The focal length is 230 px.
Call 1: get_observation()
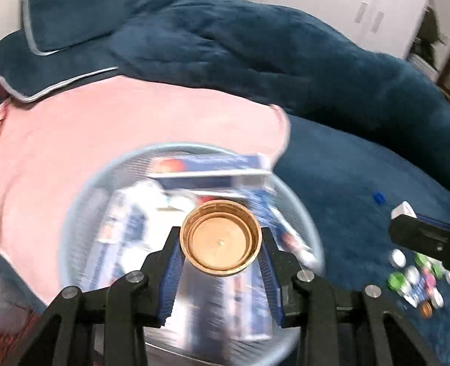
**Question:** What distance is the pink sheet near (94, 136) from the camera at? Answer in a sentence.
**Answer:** The camera is 338 mm from the pink sheet near (94, 136).

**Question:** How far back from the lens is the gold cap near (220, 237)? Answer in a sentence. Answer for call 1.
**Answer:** I'd estimate 123 mm.

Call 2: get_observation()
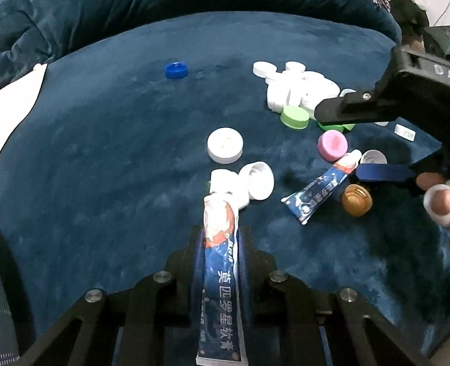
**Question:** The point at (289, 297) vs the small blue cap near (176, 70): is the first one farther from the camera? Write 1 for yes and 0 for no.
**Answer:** 0

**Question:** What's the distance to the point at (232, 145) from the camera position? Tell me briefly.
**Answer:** About 186 mm from the camera.

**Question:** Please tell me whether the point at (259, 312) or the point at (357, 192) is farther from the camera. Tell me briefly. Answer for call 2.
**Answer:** the point at (357, 192)

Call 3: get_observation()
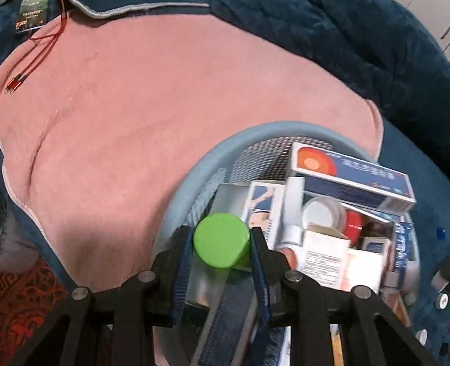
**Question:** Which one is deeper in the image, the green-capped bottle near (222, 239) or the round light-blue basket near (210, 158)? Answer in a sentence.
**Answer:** It's the round light-blue basket.

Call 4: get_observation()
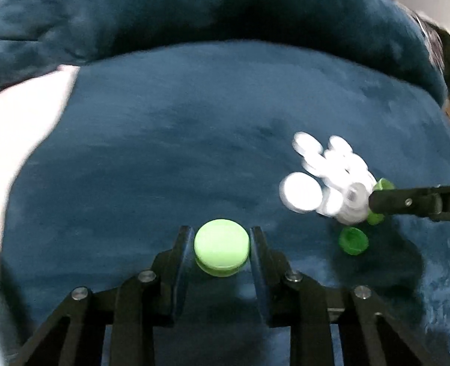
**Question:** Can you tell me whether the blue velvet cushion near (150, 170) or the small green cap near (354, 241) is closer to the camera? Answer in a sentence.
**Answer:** That's the small green cap.

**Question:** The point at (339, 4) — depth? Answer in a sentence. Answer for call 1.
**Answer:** The depth is 1077 mm.

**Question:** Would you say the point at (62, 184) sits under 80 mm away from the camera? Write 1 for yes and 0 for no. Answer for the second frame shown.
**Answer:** 0

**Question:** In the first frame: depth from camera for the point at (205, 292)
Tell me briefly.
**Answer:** Somewhere near 164 mm.

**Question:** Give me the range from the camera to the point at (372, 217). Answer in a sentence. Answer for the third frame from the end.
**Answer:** It's roughly 175 mm from the lens.

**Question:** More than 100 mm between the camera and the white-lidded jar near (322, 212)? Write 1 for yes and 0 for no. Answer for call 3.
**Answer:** 1

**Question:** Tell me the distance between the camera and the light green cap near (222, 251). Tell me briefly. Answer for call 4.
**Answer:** 126 mm or so.

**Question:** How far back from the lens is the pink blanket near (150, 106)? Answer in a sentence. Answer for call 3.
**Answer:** The camera is 236 mm from the pink blanket near (150, 106).

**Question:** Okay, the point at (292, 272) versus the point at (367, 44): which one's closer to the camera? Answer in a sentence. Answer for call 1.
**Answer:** The point at (292, 272) is closer to the camera.

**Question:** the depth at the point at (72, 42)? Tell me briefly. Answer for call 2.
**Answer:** Around 325 mm.

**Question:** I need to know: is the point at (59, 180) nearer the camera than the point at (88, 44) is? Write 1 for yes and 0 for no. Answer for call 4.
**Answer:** 1

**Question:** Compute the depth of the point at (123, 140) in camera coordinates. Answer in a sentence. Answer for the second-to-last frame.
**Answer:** The camera is 211 mm from the point at (123, 140).

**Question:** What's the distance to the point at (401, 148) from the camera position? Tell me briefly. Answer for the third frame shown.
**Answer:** Roughly 412 mm from the viewpoint.

